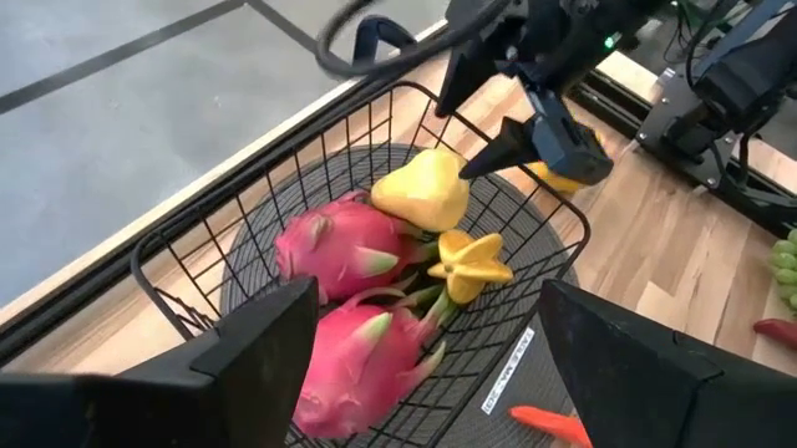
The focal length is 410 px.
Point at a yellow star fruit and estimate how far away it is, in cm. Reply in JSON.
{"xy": [471, 264], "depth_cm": 36.0}
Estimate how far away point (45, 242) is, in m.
1.289
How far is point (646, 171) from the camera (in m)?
0.571
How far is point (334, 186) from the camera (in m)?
0.457
